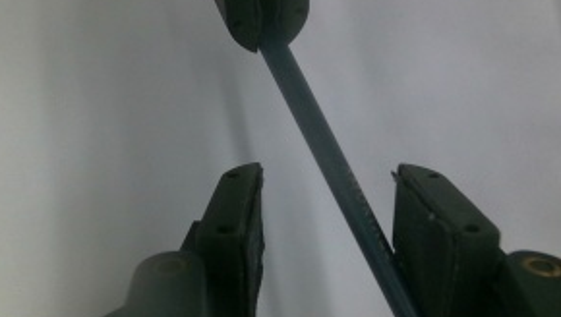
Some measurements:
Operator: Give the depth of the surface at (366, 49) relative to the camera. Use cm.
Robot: 19.5cm
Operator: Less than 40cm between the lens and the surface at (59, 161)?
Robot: yep
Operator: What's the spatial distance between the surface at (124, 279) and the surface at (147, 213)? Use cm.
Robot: 2.7cm
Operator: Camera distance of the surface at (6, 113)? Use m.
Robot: 0.185m
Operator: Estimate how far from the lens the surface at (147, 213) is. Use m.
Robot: 0.174m
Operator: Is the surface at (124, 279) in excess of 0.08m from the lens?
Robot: yep
